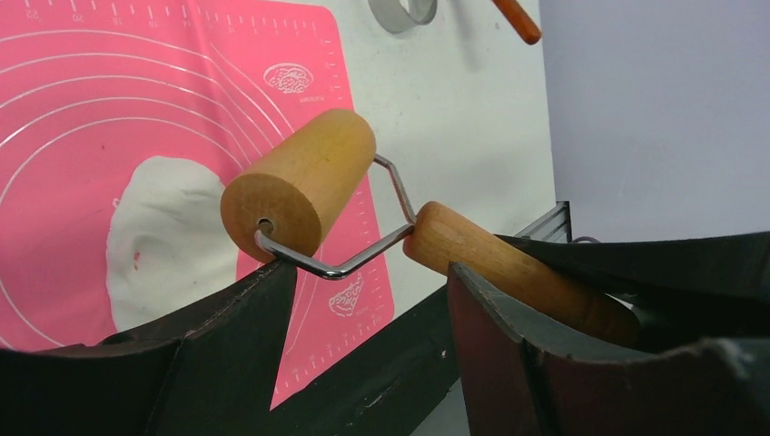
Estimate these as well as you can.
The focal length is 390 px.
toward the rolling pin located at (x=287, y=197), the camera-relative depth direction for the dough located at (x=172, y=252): closer
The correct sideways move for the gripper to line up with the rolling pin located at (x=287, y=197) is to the left.
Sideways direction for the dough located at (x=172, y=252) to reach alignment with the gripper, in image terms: right.
